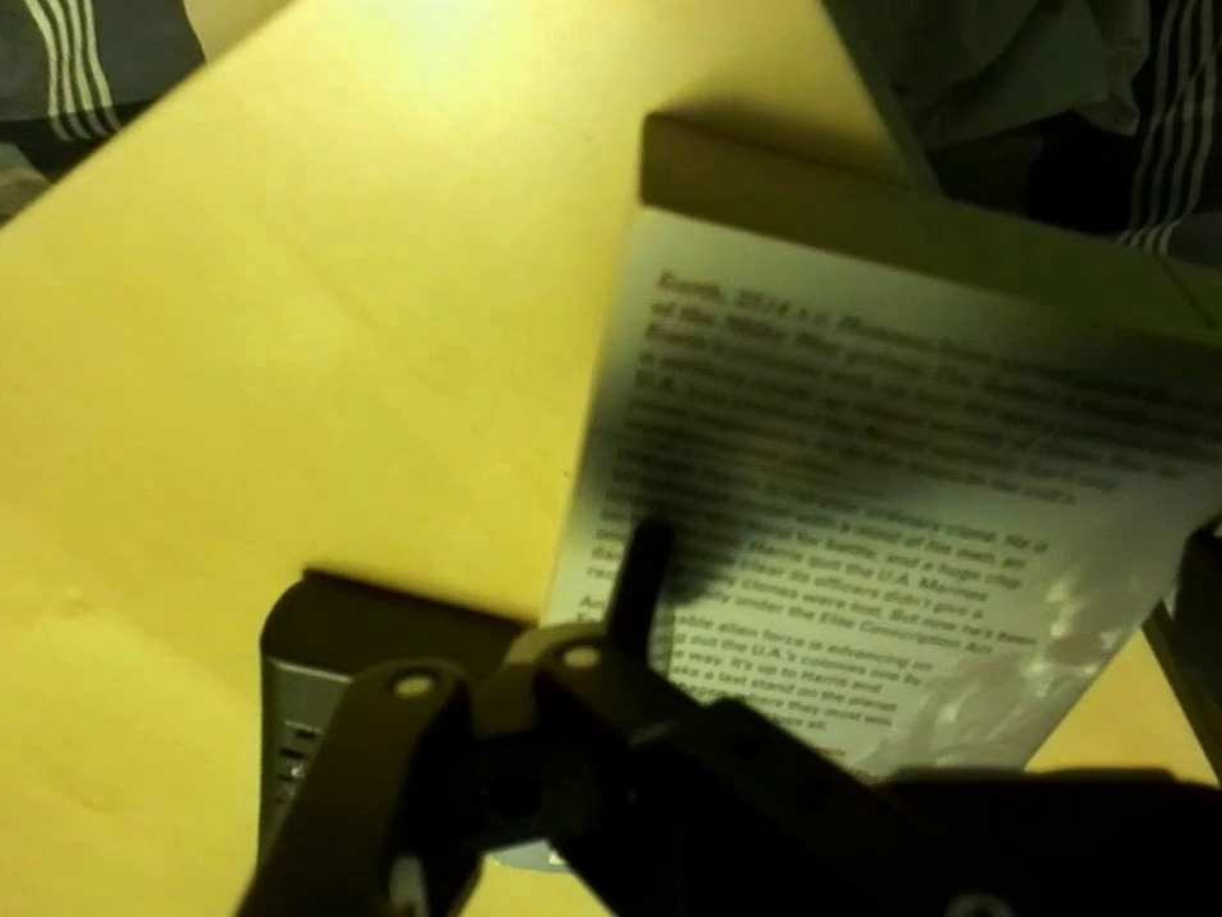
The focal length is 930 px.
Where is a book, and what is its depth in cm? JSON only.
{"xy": [941, 403], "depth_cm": 13.8}
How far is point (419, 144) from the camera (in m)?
0.140
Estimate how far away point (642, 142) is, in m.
0.132
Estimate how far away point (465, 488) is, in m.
0.185
